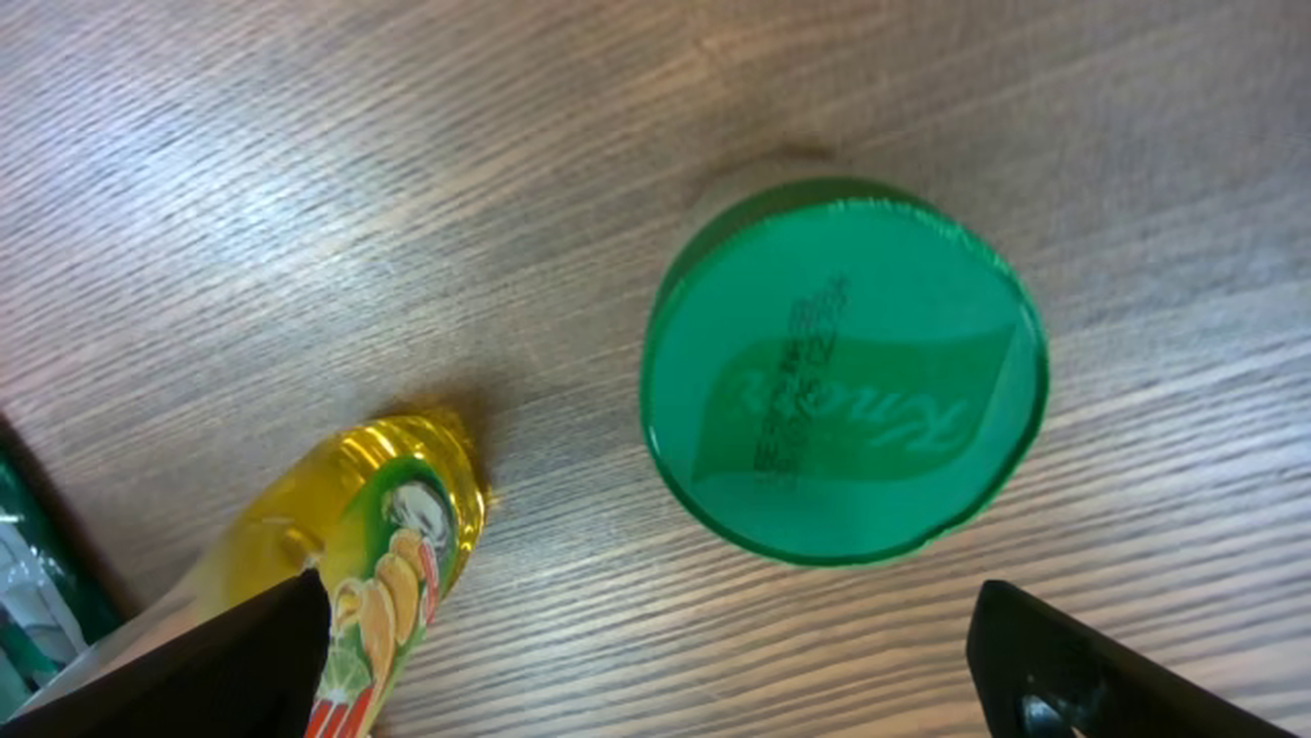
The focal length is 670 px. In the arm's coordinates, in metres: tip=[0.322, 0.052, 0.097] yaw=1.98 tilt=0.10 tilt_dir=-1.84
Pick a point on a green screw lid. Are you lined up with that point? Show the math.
Green screw lid: at (844, 361)
Going straight down, the gripper lands at: (660, 508)
Offset right in the image ≈ 0.030 m
Offset up in the image ≈ 0.029 m
Image right, in the arm's axes = (cos(yaw), sin(yaw)) = (cos(1.98), sin(1.98)) = (-0.398, 0.917)
Image up, in the arm's axes = (-sin(yaw), cos(yaw)) = (-0.917, -0.398)
Move = offset right · image right + offset up · image up = 0.030 · (-0.398, 0.917) + 0.029 · (-0.917, -0.398) = (-0.039, 0.016) m
Goal = tip + move = (0.322, 0.052) + (-0.039, 0.016) = (0.283, 0.068) m
Distance to move = √((-0.039)² + 0.016²) = 0.042 m
Lined up (within 0.02 m)? 0.042 ≥ 0.02, so no
